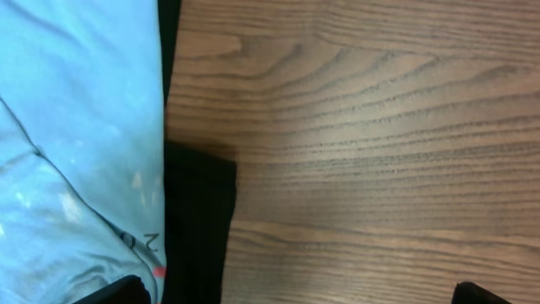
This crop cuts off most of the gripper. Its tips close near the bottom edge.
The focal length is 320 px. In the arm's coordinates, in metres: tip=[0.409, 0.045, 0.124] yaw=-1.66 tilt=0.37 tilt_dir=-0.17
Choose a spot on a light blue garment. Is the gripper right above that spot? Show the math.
Light blue garment: pixel (72, 113)
Going straight down, the gripper lands at: (292, 211)
Offset right in the picture ≈ -0.137 m
Offset up in the picture ≈ 0.063 m
Picture right, in the arm's axes = (cos(yaw), sin(yaw)) = (cos(-1.66), sin(-1.66)) = (-0.089, -0.996)
Picture up, in the arm's axes = (-sin(yaw), cos(yaw)) = (0.996, -0.089)
Move = offset right × picture right + offset up × picture up = -0.137 × (-0.089, -0.996) + 0.063 × (0.996, -0.089) = (0.075, 0.131) m
Target = tip + move = (0.409, 0.045) + (0.075, 0.131) = (0.484, 0.176) m
Length of the move = √(0.075² + 0.131²) = 0.151 m
Lined up (within 0.02 m)? 0.151 ≥ 0.02, so no
